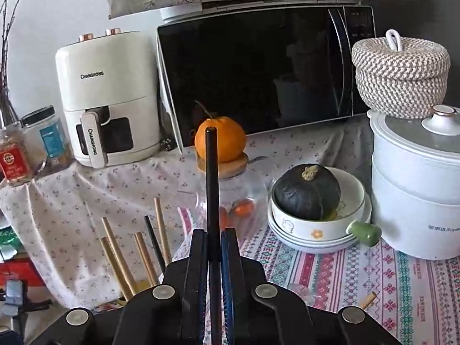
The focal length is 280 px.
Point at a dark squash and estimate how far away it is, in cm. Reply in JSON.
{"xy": [308, 191], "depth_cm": 38.3}
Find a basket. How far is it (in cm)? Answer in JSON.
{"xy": [401, 76], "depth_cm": 30.1}
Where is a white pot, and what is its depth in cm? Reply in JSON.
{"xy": [429, 230], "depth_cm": 28.6}
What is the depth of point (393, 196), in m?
0.327
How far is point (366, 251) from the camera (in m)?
0.372
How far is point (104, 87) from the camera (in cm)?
53.2
